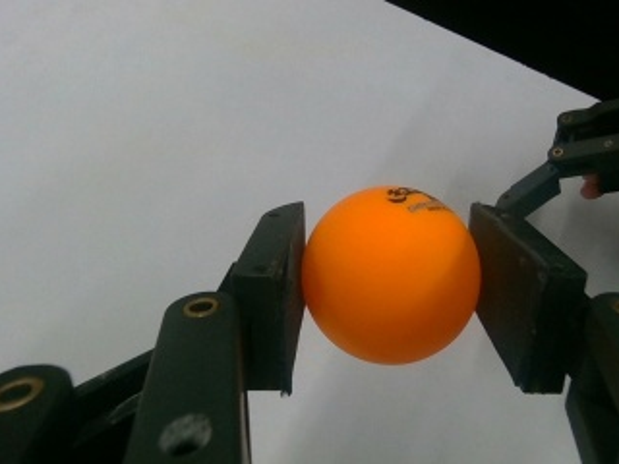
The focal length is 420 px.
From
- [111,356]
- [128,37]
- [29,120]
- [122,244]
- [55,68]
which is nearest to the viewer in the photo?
[111,356]

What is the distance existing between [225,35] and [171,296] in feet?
0.686

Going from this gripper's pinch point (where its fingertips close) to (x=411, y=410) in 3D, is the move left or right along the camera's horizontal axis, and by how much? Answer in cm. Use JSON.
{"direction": "right", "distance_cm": 2.7}

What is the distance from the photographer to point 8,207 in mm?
216

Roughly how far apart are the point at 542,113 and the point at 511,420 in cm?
24.8

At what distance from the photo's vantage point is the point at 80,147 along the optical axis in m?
0.242

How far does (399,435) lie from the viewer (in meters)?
0.182

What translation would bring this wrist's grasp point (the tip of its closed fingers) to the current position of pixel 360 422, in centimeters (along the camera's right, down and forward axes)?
(0.3, 7.8, 7.2)

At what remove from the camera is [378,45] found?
33.9 cm

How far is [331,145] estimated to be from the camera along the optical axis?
271 millimetres

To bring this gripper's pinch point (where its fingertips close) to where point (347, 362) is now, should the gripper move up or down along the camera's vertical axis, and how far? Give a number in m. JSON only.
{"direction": "down", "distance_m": 0.055}

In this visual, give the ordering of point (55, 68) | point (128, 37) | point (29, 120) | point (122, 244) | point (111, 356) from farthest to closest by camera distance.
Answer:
point (128, 37) → point (55, 68) → point (29, 120) → point (122, 244) → point (111, 356)

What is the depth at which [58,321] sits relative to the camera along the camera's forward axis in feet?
0.624

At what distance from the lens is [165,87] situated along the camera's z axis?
277 millimetres

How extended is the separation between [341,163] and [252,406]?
5.96 inches

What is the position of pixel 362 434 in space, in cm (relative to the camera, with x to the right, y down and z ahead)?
(2.4, 8.8, 18.1)

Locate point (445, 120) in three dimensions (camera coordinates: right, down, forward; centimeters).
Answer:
(10.1, -8.2, 30.1)

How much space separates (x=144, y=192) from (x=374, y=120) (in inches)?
6.16

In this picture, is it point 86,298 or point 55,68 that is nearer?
point 86,298

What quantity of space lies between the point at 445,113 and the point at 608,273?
0.156 metres

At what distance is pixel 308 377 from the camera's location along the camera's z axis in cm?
19.1

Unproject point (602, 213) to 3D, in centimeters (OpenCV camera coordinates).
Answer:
(20.4, -1.3, 27.4)

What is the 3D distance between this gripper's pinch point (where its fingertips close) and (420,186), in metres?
0.165

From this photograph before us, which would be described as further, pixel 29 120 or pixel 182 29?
pixel 182 29

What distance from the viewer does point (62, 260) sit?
0.675ft

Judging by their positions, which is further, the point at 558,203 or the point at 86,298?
the point at 558,203

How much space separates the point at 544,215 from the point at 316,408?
0.194 m
